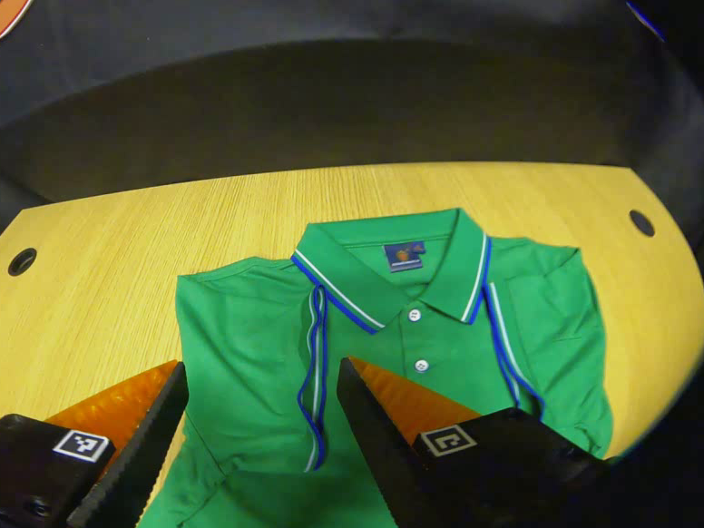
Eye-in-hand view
| depth to point x=428, y=187 (cm) | 36.9 |
| point x=499, y=207 z-depth (cm) | 36.2 |
| dist point x=409, y=276 to point x=499, y=207 (cm) | 19.6 |
| distance camera to point x=128, y=460 (cm) | 4.7 |
| measured distance point x=343, y=210 to point x=128, y=460 (cm) | 32.5 |
| camera depth of point x=409, y=276 (cm) | 28.7 |
| point x=282, y=189 depth from viewpoint (cm) | 34.9 |
| d(point x=428, y=187, point x=282, y=189) (cm) | 19.3 |
